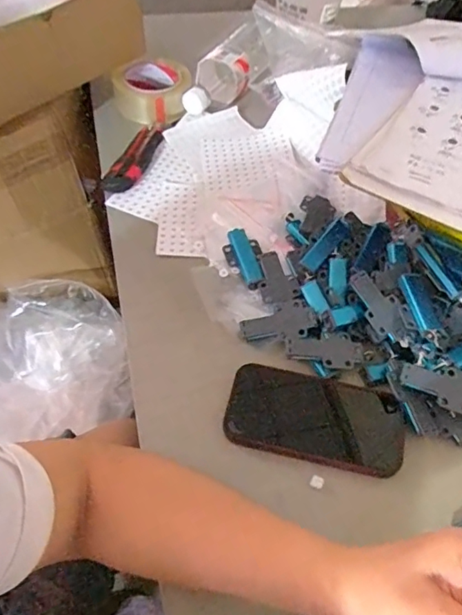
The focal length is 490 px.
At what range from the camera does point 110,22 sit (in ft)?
2.17

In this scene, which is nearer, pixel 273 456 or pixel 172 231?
pixel 273 456

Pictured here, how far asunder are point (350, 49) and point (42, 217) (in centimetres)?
50.3

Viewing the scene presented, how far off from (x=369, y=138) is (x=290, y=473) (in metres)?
0.36

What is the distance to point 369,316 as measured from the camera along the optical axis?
49.0cm

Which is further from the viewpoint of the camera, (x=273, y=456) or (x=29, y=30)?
(x=29, y=30)

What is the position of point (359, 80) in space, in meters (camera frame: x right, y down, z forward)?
(0.159, -0.278, 0.615)

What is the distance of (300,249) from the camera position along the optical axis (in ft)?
1.82

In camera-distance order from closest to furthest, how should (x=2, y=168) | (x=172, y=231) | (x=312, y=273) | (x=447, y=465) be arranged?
(x=447, y=465)
(x=312, y=273)
(x=172, y=231)
(x=2, y=168)

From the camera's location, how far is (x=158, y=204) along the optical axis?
2.080ft

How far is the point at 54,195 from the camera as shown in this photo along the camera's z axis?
0.76m

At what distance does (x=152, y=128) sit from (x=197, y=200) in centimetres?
15.8

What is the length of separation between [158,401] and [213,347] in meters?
0.08

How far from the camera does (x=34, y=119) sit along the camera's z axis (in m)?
0.68

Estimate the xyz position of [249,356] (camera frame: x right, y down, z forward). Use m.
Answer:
(0.019, 0.050, 0.490)

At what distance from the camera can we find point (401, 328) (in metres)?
0.48

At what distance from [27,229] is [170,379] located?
1.418 feet

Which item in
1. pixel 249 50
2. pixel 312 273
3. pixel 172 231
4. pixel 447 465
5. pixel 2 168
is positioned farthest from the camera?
pixel 249 50

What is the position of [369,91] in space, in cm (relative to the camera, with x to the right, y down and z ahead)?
(16.7, -25.8, 59.8)

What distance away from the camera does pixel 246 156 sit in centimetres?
67.9

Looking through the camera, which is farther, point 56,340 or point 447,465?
point 56,340

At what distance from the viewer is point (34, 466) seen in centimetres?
31.8

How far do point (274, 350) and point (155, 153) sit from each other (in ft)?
1.15
